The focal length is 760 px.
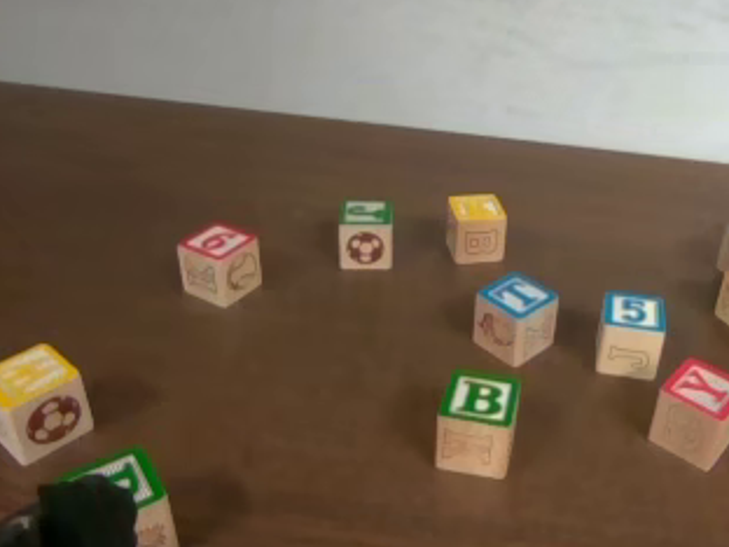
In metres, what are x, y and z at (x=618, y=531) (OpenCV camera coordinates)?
(0.100, 0.103, 0.291)

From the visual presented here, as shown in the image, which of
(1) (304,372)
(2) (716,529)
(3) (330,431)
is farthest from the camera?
(1) (304,372)

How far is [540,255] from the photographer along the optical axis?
1.516ft

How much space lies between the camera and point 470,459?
0.316 metres

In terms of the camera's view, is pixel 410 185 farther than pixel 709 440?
Yes

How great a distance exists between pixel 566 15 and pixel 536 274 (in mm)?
229

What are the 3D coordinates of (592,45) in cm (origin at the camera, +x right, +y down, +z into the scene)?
(17.4, -17.5, 55.7)

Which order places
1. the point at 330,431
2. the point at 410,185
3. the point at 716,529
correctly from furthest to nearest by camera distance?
the point at 410,185, the point at 330,431, the point at 716,529

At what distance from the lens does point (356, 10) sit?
597 mm

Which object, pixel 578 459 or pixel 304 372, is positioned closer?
pixel 578 459

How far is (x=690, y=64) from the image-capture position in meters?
0.543

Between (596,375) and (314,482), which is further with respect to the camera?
(596,375)

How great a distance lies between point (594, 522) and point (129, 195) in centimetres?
37.7

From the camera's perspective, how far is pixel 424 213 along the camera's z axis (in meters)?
0.511

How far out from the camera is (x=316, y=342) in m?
0.398

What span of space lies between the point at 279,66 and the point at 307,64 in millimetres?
24

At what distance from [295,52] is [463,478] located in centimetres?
42.1

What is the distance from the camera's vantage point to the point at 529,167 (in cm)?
57.0

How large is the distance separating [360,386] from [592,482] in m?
0.117

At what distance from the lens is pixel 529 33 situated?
0.567 metres

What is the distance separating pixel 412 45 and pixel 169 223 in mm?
236

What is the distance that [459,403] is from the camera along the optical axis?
1.029 feet

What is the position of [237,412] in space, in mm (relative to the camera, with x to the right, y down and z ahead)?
(-55, 62, 358)
